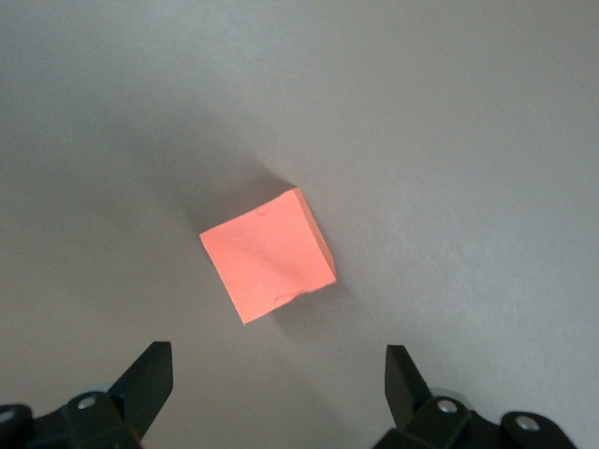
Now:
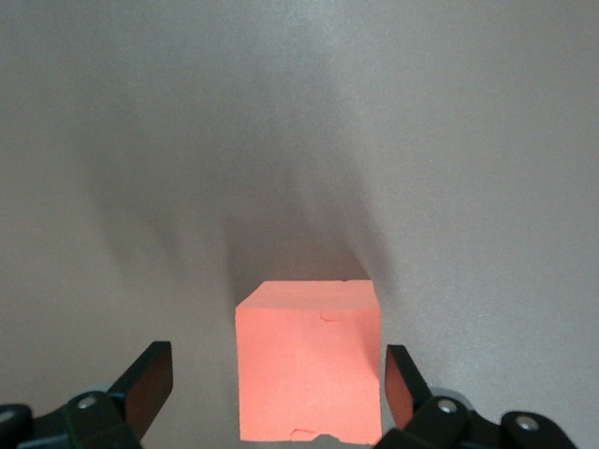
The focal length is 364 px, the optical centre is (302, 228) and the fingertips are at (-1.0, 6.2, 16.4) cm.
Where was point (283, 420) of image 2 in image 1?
[265, 296]
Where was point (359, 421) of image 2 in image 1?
[316, 272]
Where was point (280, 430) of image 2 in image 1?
[266, 303]
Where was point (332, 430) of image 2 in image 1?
[301, 287]
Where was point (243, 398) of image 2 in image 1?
[232, 294]
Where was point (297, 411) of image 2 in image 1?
[273, 286]
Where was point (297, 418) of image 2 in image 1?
[274, 290]
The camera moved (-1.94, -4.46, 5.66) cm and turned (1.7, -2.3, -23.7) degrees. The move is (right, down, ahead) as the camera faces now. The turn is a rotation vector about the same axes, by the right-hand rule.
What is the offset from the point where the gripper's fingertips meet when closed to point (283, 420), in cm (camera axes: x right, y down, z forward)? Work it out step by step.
Match in image 1: (265, 296)
Lens distortion: small
With the camera's turn undone = (265, 296) rotated by (-1.7, 2.3, 23.7) degrees = (253, 289)
Shift in y = 289 − 420 = -131 px
Pixels from centre = 289 − 228 = 61 px
Depth = (focal length × move down − pixels from centre × move ahead) ÷ shift = (364 × (-4.46) − 61 × 5.66) ÷ (-131) = (-1623.44 − 345.26) ÷ (-131) = -1968.7 ÷ (-131) = 15.0 cm
Right of the camera = (x − centre x) × depth ÷ focal length = (283 − 302) × 15.0 ÷ 364 = -0.8 cm
Down from the camera = (y − centre y) × depth ÷ focal length = (420 − 228) × 15.0 ÷ 364 = 7.9 cm
Offset = (right, down, depth) − fingertips = (-0.8, 7.9, 15.0) − (-1.0, 6.2, 16.4) = (0.2, 1.7, -1.4) cm
Between the fingers? maybe
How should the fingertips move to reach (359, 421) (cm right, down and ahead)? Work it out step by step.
Match in image 1: (316, 272)
Lens distortion: small
With the camera's turn undone = (316, 272) rotated by (-1.7, 2.3, 23.7) degrees = (309, 288)
Shift in y = 288 − 421 = -133 px
Pixels from centre = 288 − 228 = 60 px
Depth = (focal length × move down − pixels from centre × move ahead) ÷ shift = (364 × (-4.46) − 60 × 5.66) ÷ (-133) = (-1623.44 − 339.6) ÷ (-133) = -1963.04 ÷ (-133) = 14.8 cm
Right of the camera = (x − centre x) × depth ÷ focal length = (359 − 302) × 14.8 ÷ 364 = 2.3 cm
Down from the camera = (y − centre y) × depth ÷ focal length = (421 − 228) × 14.8 ÷ 364 = 7.8 cm
Offset = (right, down, depth) − fingertips = (2.3, 7.8, 14.8) − (-1.0, 6.2, 16.4) = (3.3, 1.6, -1.6) cm
Between the fingers? maybe
